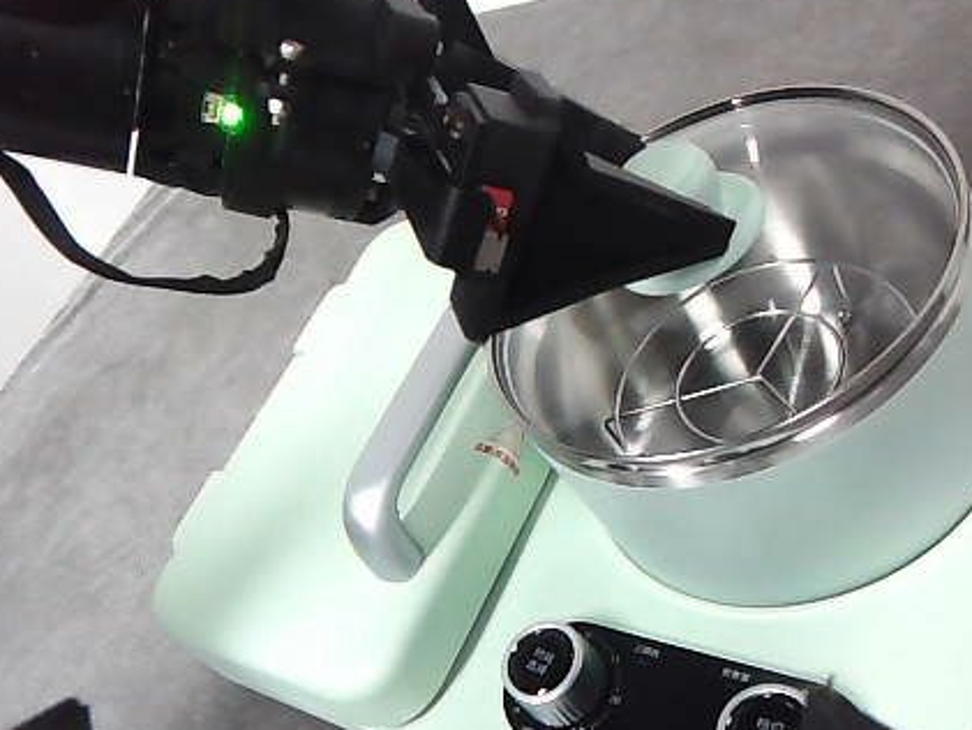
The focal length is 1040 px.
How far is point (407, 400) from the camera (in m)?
0.41
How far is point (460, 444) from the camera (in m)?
0.42
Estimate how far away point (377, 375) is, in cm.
49.4
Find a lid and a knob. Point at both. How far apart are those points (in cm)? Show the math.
Lid: pixel (691, 377), depth ≈ 38.1 cm
Knob: pixel (557, 680), depth ≈ 36.4 cm
Offset across the image ≈ 11.9 cm
Depth offset = 38.1 − 36.4 = 1.7 cm
Straight-line distance = √(offset across the image² + depth offset²) = √(11.9² + 1.7²) = 12.0 cm
